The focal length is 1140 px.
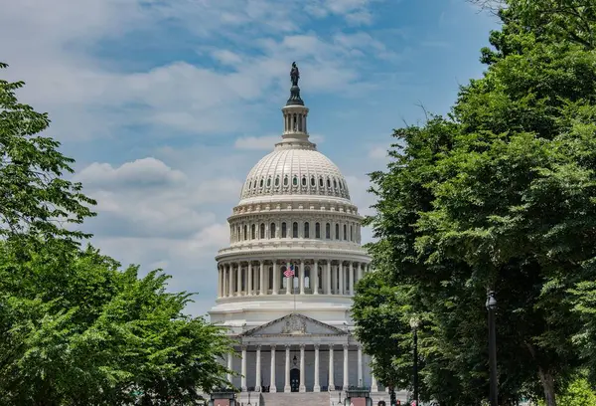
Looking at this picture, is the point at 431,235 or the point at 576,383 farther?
the point at 576,383

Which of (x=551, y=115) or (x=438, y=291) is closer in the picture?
(x=551, y=115)

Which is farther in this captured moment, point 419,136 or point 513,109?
point 419,136

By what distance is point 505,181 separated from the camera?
122 feet

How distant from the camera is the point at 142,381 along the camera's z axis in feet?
174

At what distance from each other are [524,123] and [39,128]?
17.8m

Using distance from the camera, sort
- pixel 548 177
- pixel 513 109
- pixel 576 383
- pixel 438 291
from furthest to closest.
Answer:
pixel 576 383 > pixel 438 291 > pixel 513 109 > pixel 548 177

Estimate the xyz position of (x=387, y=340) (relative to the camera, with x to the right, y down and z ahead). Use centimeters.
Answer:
(632, 967, 7988)

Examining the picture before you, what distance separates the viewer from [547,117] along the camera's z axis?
133ft

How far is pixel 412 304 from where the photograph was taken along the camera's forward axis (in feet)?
195

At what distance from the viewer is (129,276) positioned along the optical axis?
59500 mm

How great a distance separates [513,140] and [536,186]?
3.75 m

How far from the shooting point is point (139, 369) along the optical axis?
48375 mm

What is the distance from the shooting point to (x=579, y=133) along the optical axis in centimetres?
3481

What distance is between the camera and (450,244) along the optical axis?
38562mm

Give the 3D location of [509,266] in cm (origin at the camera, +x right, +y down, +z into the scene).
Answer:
(791, 236, 4256)

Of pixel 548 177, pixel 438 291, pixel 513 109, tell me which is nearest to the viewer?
pixel 548 177

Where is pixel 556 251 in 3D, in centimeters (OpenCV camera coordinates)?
(776, 145, 3409)

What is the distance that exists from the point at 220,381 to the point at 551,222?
32.7m

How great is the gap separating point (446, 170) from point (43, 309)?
15.6 m

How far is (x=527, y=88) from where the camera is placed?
42.4 metres

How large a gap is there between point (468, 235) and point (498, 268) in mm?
3380

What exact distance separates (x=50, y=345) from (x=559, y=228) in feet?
54.0
